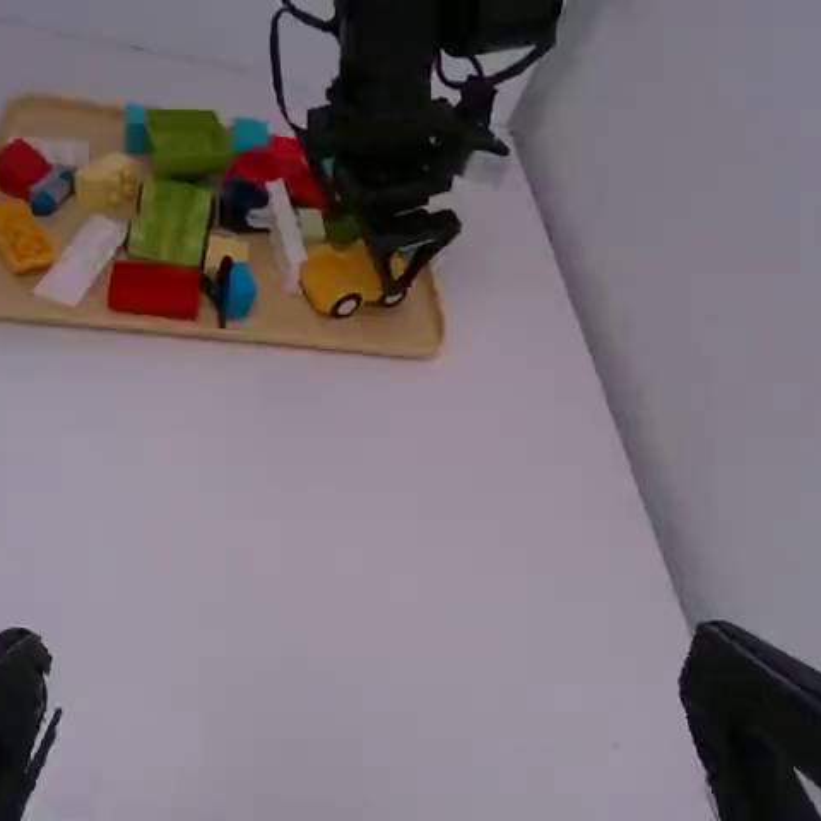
To fit around the long red block at 154,289, the fingers should spread 3.9 cm.
Measured end to end, the long red block at 154,289 is approximately 6.4 cm.
Along the camera's viewing axis, the small blue block at 250,132 is 62.4 cm out.
Measured in 3D, the distance from the long red block at 154,289 to the small blue block at 250,132 is 22.0 cm.
